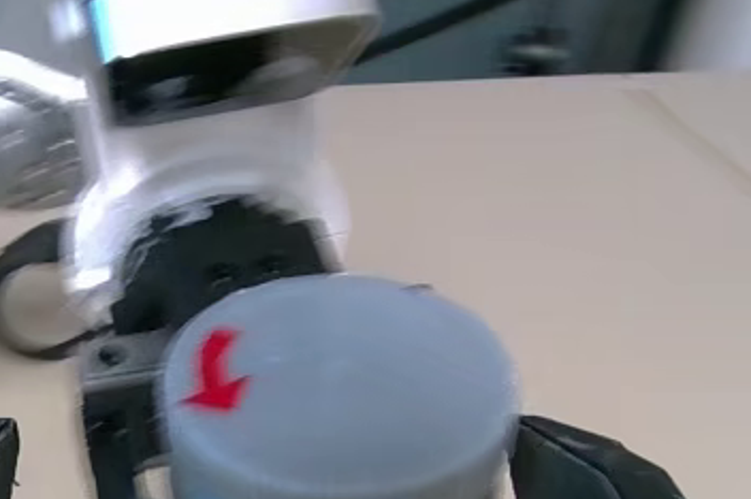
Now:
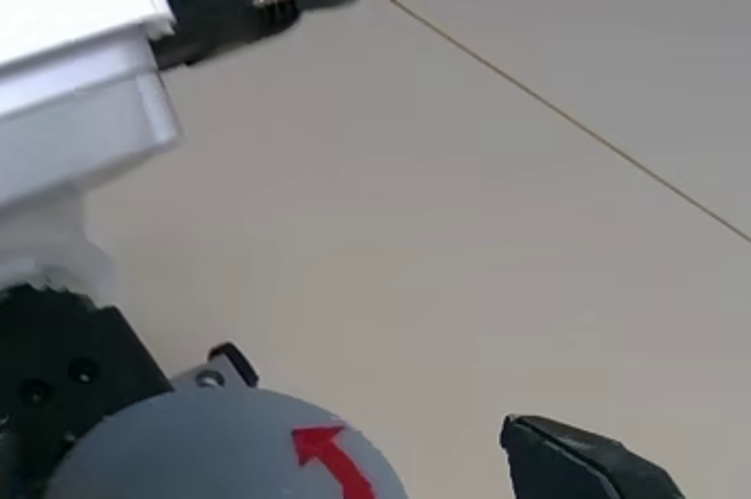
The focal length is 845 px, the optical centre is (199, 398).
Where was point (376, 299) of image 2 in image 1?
[583, 363]
